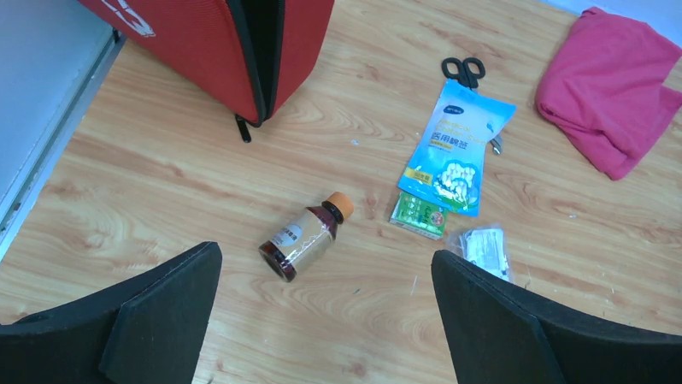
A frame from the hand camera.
(1) How far are the gripper fingertips from the brown bottle at column 303, row 239?
[A] 0.101 m
[B] 0.196 m
Solution: B
